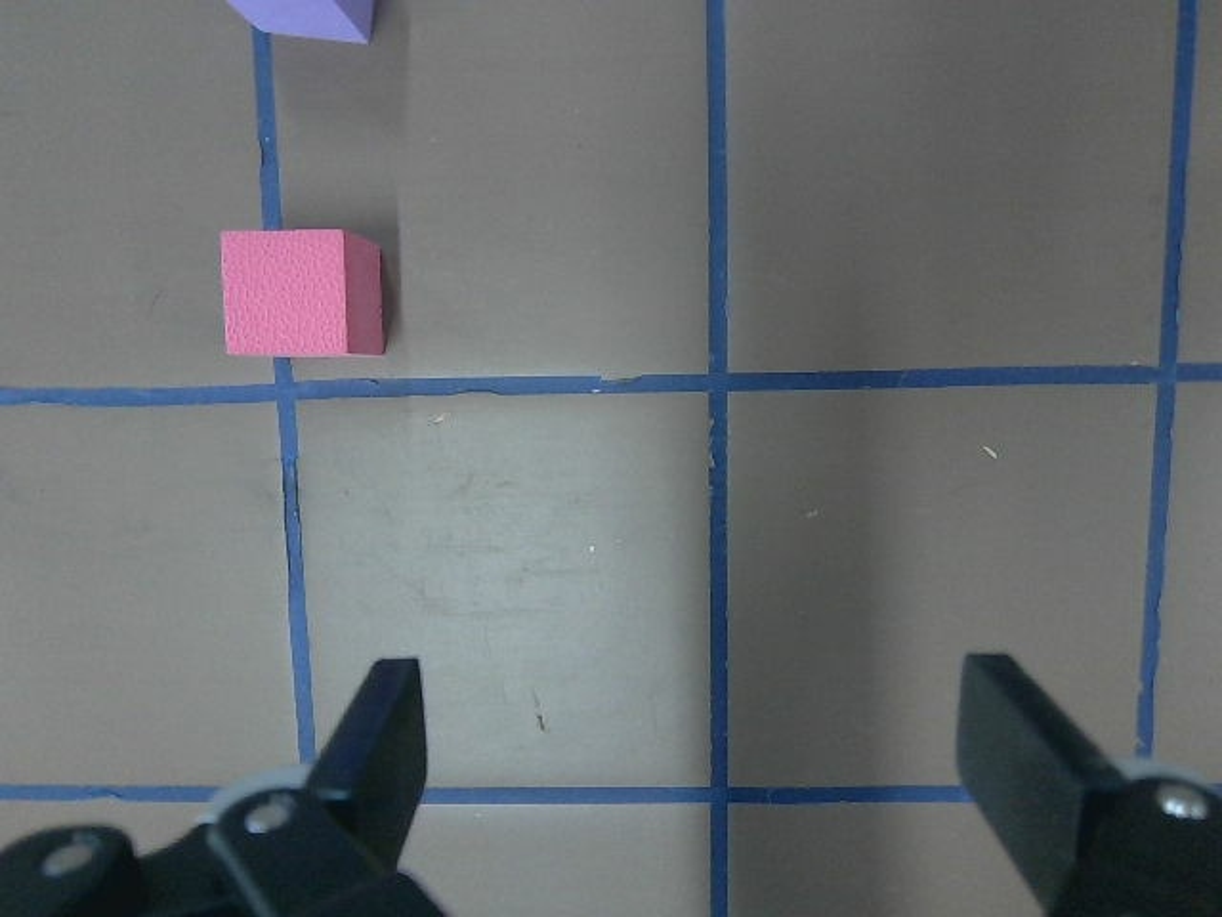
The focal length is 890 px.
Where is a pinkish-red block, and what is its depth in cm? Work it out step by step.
Location: (302, 287)
Edges: (224, 295), (381, 291)
Apparent size = √((381 − 224)² + (295 − 291)²) = 157 px
Physical size ≈ 7.7 cm
Distance from the camera = focal length × physical size ÷ apparent size = 890 × 7.7 ÷ 157 = 43.6 cm
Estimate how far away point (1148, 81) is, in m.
0.461
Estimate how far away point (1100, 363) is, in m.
0.480
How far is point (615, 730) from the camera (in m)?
0.514
